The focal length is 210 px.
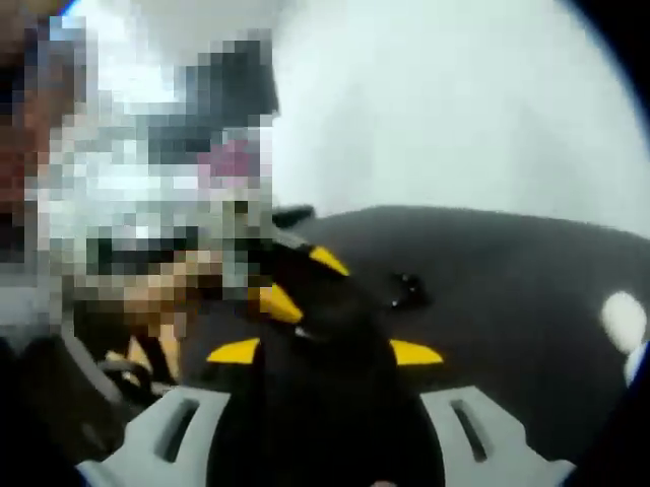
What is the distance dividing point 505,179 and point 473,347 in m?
0.529

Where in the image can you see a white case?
(623, 320)

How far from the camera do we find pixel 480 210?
489mm

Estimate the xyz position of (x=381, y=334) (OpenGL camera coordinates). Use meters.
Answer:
(0.040, -0.064, -0.141)

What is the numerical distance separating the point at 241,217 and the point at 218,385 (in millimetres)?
193

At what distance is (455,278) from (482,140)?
0.477 meters

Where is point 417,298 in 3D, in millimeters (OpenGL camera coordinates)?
(85, -50, -182)

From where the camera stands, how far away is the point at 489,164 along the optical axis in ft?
1.395

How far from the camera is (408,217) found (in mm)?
546

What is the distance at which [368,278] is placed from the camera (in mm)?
244

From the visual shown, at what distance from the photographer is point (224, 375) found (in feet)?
0.230

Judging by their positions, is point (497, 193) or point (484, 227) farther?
point (497, 193)

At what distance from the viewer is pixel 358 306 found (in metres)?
0.173

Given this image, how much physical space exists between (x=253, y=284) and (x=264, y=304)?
0.024m

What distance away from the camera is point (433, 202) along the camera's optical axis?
647mm

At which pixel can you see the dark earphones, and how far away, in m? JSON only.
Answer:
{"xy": [406, 289], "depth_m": 0.195}

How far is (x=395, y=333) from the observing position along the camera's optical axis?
0.144 metres

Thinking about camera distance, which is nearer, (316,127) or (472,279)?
(472,279)

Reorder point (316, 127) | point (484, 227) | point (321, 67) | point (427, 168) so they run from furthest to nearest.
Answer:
point (316, 127) → point (321, 67) → point (427, 168) → point (484, 227)
